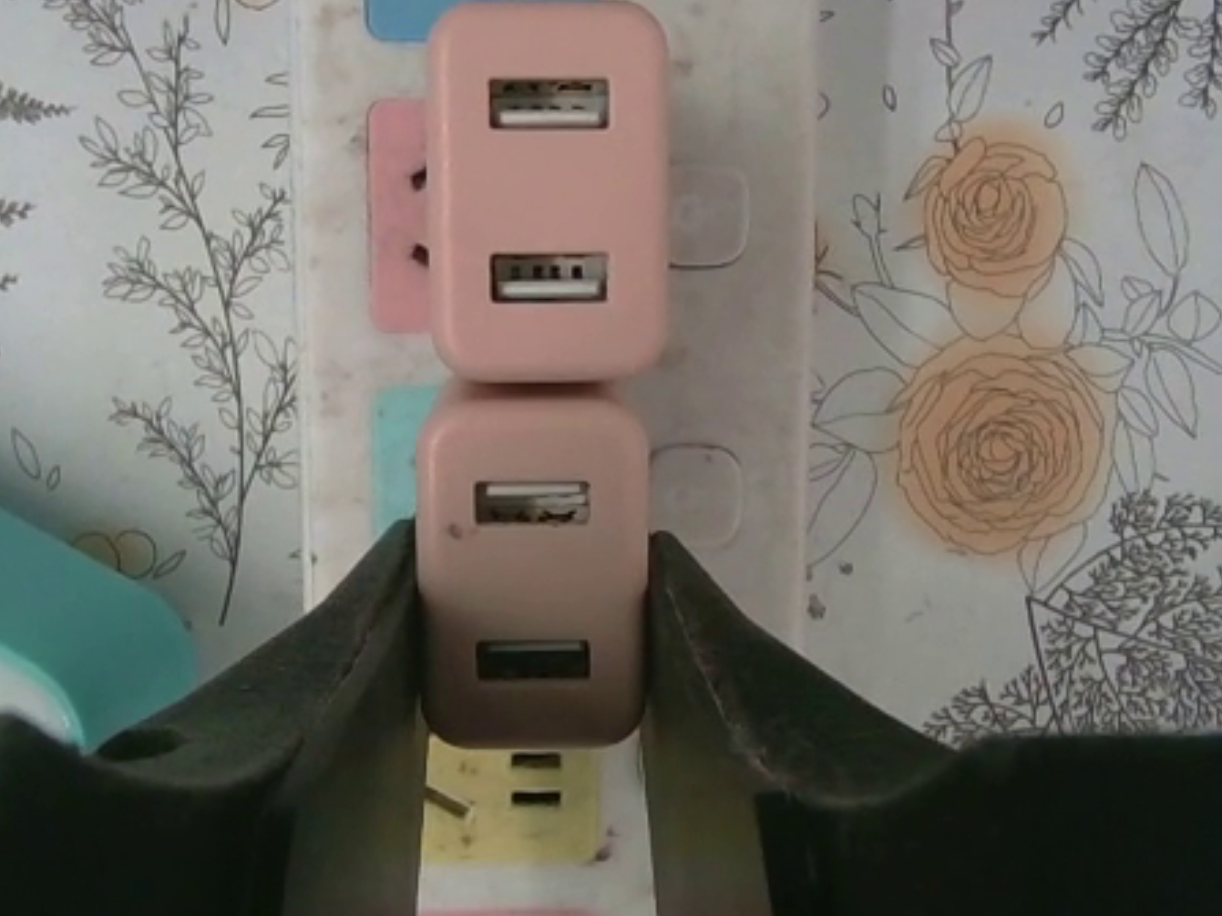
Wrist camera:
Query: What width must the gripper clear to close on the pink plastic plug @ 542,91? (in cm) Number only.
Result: 2.5
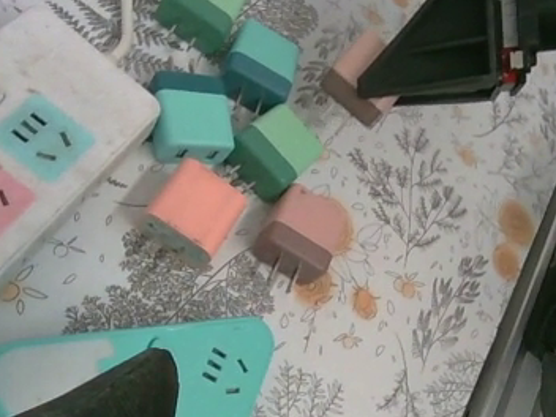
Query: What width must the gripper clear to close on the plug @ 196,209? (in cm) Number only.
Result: 4.0
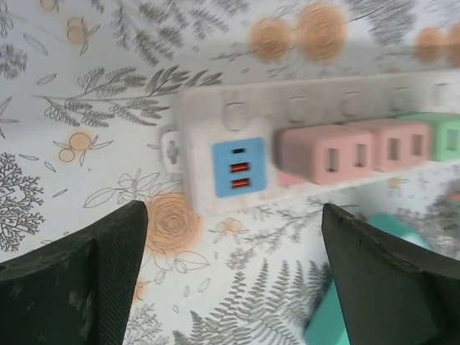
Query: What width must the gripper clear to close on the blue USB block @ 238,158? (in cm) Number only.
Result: 3.3
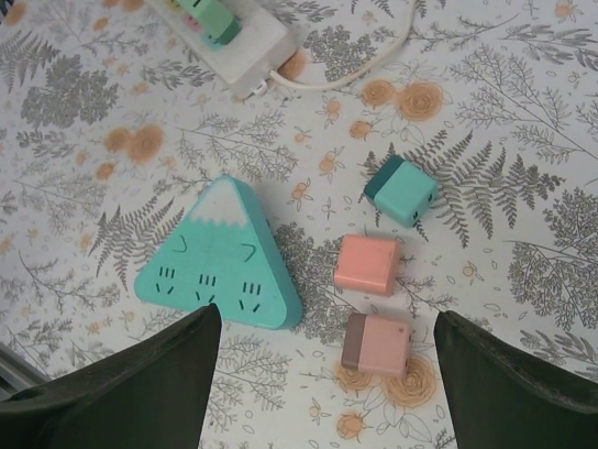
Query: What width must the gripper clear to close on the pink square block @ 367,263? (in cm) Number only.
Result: 4.4
